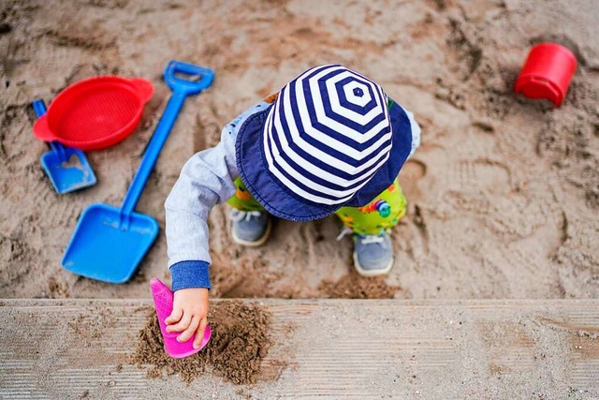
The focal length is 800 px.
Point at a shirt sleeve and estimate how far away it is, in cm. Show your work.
Position in the image: (198, 204)
Edge pixels: (172, 288), (262, 101)
Apparent size = √((262 - 172)² + (288 - 101)²) = 208 px
True size ≈ 31.7 cm
Depth = focal length × true size / apparent size = 800 × 31.7 / 208 = 121.9 cm
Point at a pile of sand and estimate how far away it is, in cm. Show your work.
Position in the image: (220, 350)
Edge pixels: (133, 360), (268, 336)
Apparent size = √((268 - 133)² + (360 - 336)²) = 137 px
True size ≈ 21.5 cm
Depth = focal length × true size / apparent size = 800 × 21.5 / 137 = 125.5 cm
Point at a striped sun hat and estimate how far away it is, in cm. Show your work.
Position in the image: (322, 145)
Edge pixels: (243, 181), (402, 110)
Apparent size = √((402 - 243)² + (181 - 110)²) = 174 px
True size ≈ 24.2 cm
Depth = focal length × true size / apparent size = 800 × 24.2 / 174 = 111.3 cm
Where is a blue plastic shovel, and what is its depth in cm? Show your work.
Position in the image: (123, 226)
Edge pixels: (93, 278), (196, 66)
Apparent size = √((196 - 93)² + (278 - 66)²) = 236 px
True size ≈ 44.0 cm
Depth = focal length × true size / apparent size = 800 × 44.0 / 236 = 149.2 cm
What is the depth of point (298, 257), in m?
1.496
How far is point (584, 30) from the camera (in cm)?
170.8
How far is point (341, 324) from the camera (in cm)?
130.0
